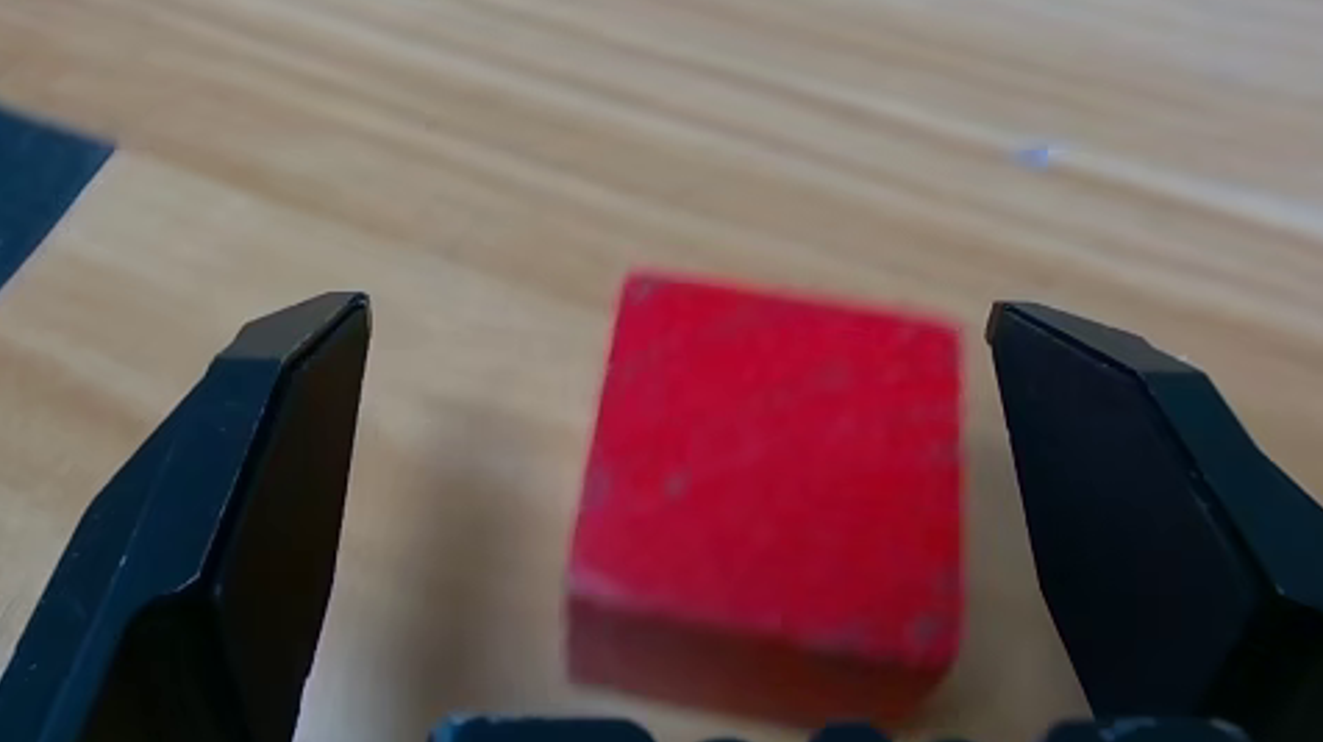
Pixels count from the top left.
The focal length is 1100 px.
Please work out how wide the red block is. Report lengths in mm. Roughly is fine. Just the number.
39
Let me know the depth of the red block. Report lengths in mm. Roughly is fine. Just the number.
118
